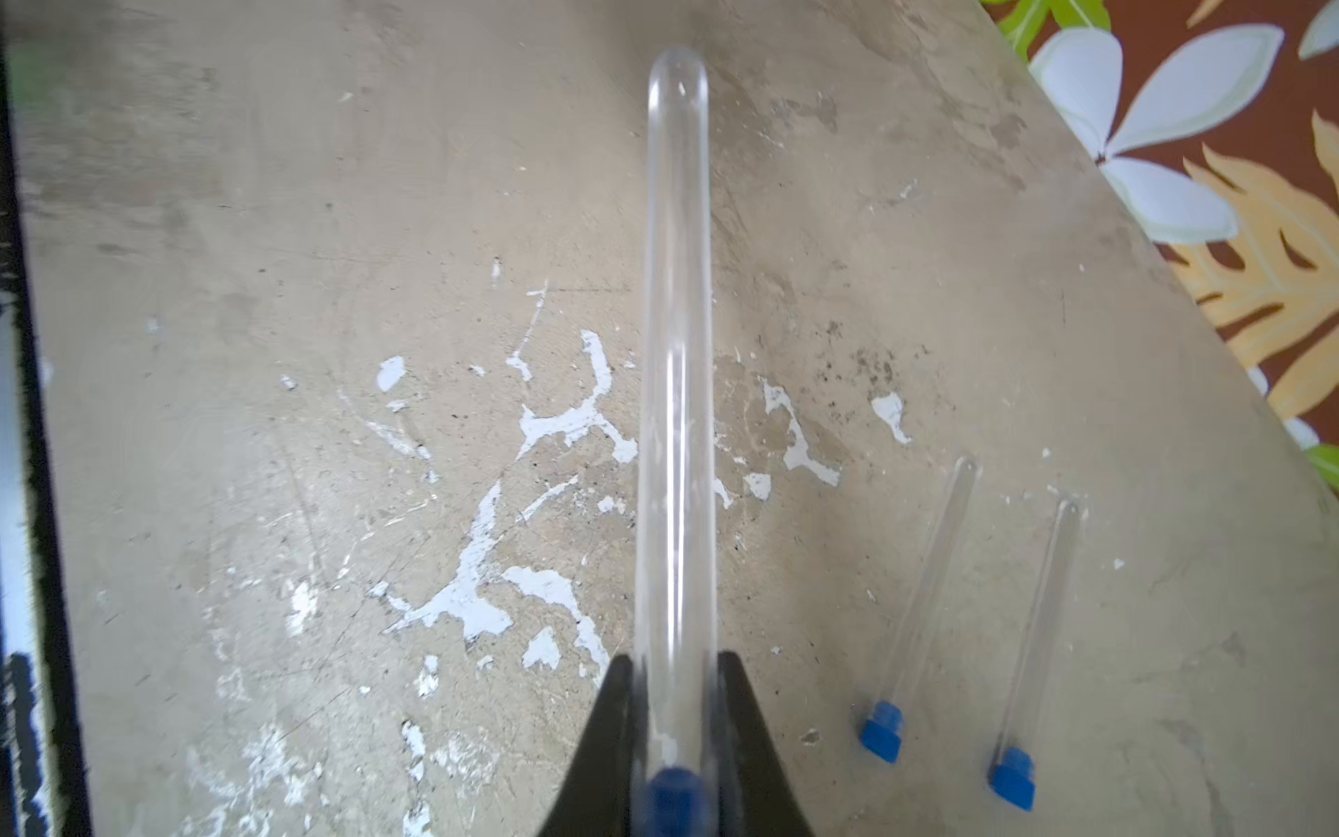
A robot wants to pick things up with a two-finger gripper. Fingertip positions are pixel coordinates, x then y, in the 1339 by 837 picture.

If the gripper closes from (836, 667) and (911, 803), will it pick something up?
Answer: Yes

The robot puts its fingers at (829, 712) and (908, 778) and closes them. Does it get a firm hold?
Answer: Yes

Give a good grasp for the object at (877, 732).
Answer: [[854, 691], [902, 771]]

